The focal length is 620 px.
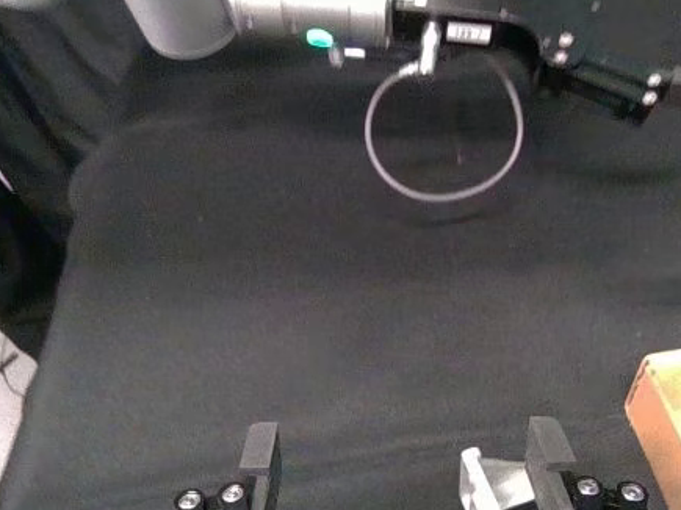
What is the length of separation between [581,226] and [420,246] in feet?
0.293

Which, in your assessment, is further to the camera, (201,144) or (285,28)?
(201,144)

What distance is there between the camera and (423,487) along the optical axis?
25.2cm

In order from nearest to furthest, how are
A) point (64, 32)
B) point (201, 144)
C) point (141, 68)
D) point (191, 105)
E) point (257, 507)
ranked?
point (257, 507) → point (201, 144) → point (191, 105) → point (141, 68) → point (64, 32)

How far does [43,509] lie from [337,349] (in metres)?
0.141

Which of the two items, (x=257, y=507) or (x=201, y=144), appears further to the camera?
(x=201, y=144)

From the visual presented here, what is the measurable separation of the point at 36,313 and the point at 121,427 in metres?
0.865

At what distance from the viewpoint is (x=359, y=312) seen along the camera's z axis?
0.312 metres

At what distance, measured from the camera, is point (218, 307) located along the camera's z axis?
0.323 m

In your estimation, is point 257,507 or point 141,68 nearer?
point 257,507

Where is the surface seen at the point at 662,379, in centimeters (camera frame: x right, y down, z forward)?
(12.6, 4.9, 23.9)

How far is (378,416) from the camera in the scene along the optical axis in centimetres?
27.5

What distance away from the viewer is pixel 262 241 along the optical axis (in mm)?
350

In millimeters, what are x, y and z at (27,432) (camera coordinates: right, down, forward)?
(-143, 81, 289)

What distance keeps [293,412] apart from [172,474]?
0.185 ft

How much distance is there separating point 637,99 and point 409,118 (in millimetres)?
173

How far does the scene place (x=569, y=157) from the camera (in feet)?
1.215

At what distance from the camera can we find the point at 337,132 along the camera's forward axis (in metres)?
0.409

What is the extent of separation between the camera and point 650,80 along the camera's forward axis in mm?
259

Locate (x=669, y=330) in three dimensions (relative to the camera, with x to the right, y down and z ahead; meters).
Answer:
(0.155, 0.036, 0.287)

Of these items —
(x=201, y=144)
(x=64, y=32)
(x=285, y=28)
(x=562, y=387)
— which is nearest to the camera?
(x=562, y=387)

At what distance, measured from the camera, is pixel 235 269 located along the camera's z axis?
1.111ft

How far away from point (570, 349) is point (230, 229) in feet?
0.638
